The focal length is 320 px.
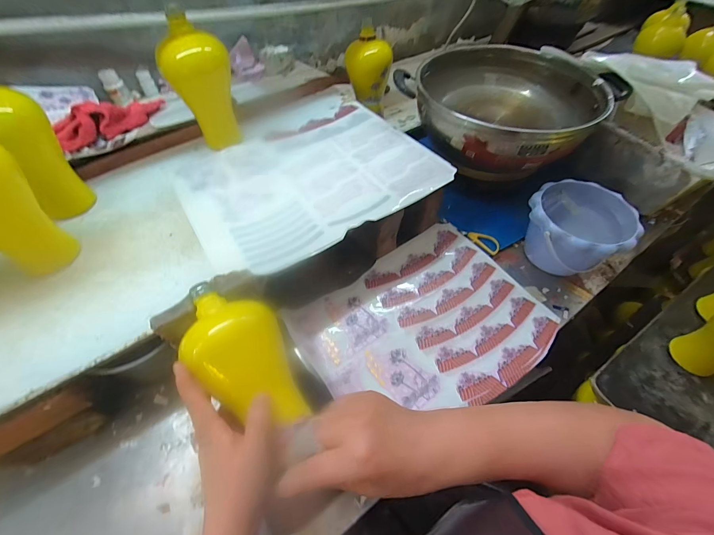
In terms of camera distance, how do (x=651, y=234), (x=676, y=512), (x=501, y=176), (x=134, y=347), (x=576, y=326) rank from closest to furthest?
(x=676, y=512) < (x=134, y=347) < (x=501, y=176) < (x=651, y=234) < (x=576, y=326)

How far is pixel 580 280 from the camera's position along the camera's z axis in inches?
22.31

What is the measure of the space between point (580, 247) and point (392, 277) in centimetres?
29.0

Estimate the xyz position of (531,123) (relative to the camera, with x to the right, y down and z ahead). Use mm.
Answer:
(322, -265, 584)

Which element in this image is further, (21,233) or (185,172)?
(185,172)

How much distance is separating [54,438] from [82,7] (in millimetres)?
746

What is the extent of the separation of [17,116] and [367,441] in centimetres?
57.3

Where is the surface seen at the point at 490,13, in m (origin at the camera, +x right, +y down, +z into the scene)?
(0.477, -0.911, 1.137)

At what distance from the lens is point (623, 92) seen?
1.832 ft

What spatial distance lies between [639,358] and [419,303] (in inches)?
16.37

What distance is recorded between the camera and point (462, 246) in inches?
23.70

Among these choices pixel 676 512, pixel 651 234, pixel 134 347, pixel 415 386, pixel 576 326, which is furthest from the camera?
pixel 576 326

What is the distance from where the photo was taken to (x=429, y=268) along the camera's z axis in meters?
0.582

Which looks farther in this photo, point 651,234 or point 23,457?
point 651,234

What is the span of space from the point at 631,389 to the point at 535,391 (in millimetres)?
575

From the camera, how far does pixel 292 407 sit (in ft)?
1.123

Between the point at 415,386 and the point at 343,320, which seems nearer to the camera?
the point at 415,386

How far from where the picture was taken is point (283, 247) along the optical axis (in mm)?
447

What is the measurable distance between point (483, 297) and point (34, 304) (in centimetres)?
64.5

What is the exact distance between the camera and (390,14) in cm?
96.7

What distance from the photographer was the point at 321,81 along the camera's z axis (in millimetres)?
731

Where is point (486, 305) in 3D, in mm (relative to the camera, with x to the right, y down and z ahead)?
(219, 65, 536)

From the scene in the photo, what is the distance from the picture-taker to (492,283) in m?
0.561
